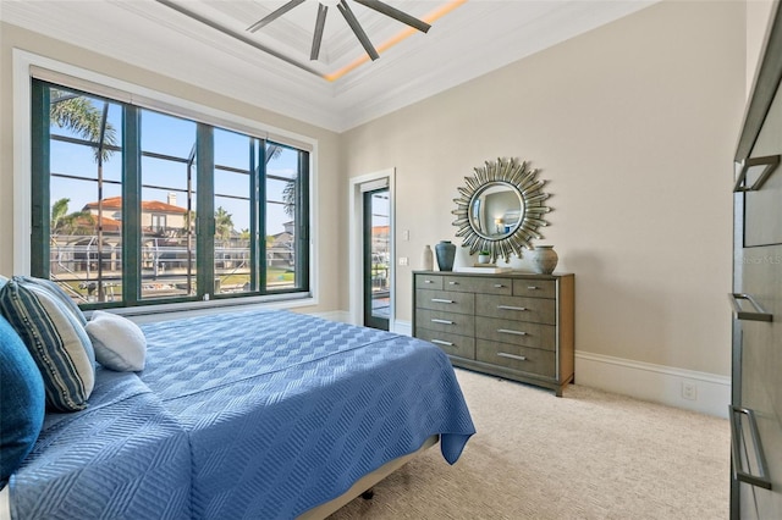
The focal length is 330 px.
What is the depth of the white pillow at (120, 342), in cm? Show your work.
Edge pixels: (91, 341), (146, 342)
Physical span: about 22.4 cm
Span in pixels = sqrt((146 - 91)^2 + (342 - 341)^2) = 55 px
Depth = focal length * physical span / span in pixels = 330 * 22.4 / 55 = 134.4 cm
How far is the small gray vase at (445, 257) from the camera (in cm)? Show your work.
Edge pixels: (445, 240), (445, 271)
Physical span: about 32.3 cm
Span in pixels = 271 - 240 = 31 px
Depth = focal length * physical span / span in pixels = 330 * 32.3 / 31 = 343.8 cm
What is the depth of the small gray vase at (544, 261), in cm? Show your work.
Edge pixels: (527, 259), (558, 259)
Physical span: about 25.9 cm
Span in pixels = 558 - 527 = 31 px
Depth = focal length * physical span / span in pixels = 330 * 25.9 / 31 = 275.7 cm
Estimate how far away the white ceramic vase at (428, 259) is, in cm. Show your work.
Edge pixels: (428, 244), (428, 270)
Physical span: about 29.5 cm
Span in pixels = 270 - 244 = 26 px
Depth = focal length * physical span / span in pixels = 330 * 29.5 / 26 = 374.4 cm
